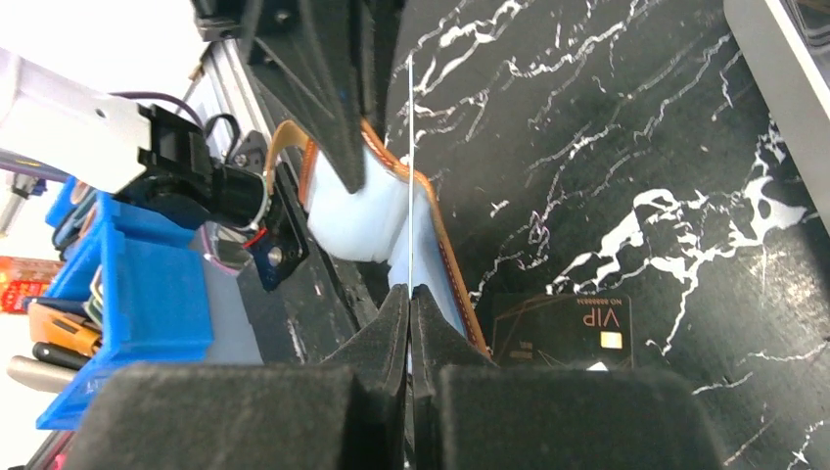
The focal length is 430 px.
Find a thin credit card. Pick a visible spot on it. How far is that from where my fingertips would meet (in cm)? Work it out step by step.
Where the fingertips would meet: at (410, 293), depth ≈ 14.9 cm
Thin credit card: at (566, 332), depth ≈ 25.8 cm
Forward = object depth - fingertip depth = 25.8 - 14.9 = 10.9 cm
Right of the fingertips ≈ 9.4 cm
Down from the fingertips ≈ 3.8 cm
Distance = √(forward² + right² + down²) = √(10.9² + 9.4² + 3.8²) = 14.9 cm
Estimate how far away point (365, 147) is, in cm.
19.3
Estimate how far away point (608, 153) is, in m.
0.261
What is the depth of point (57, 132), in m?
0.304
